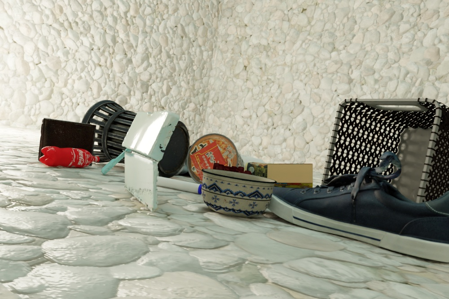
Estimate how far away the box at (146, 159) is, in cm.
61.1
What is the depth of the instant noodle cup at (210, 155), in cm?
98.0
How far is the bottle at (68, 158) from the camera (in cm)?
88.6
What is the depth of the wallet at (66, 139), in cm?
93.0
